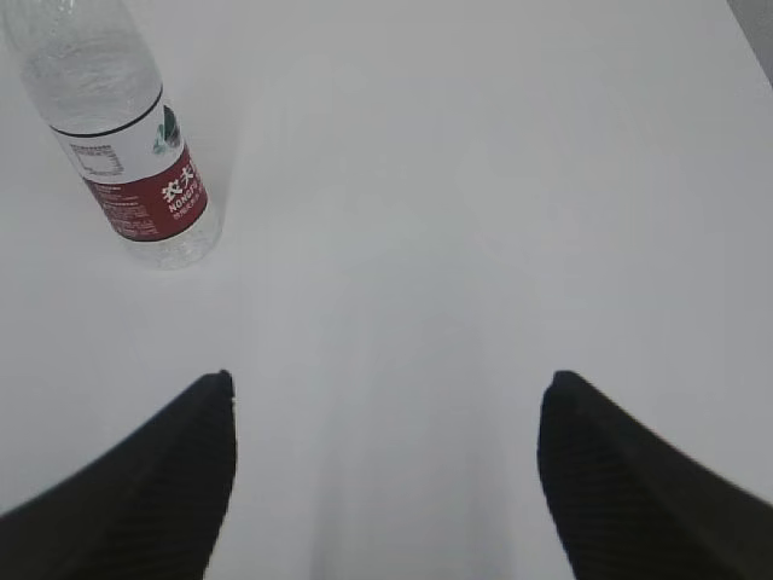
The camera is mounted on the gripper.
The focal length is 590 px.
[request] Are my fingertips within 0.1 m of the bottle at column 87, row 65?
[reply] No
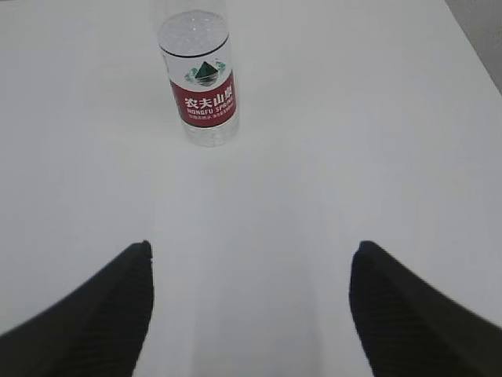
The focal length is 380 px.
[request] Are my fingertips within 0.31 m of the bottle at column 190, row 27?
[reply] Yes
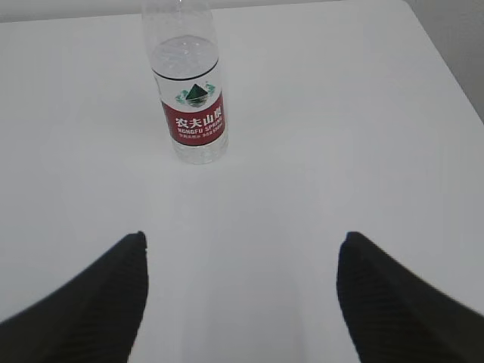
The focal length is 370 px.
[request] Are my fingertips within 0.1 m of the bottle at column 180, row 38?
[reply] No
